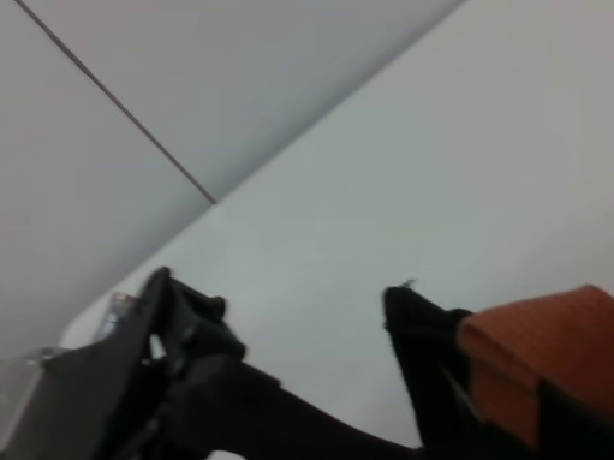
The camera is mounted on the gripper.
In camera coordinates, the point at (482, 9) has a depth of 25.8in.
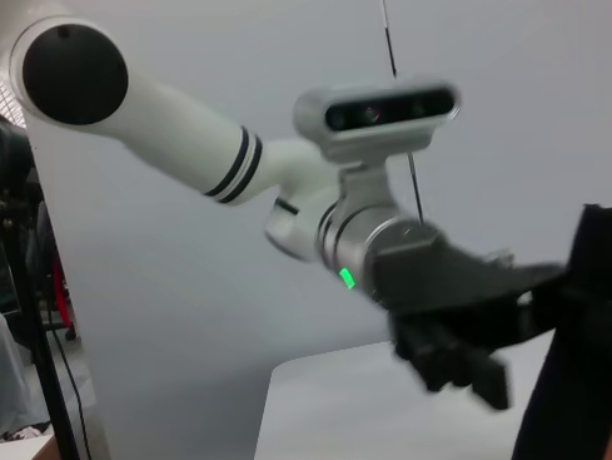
In camera coordinates, the point at (243, 85) has a depth of 31.5in.
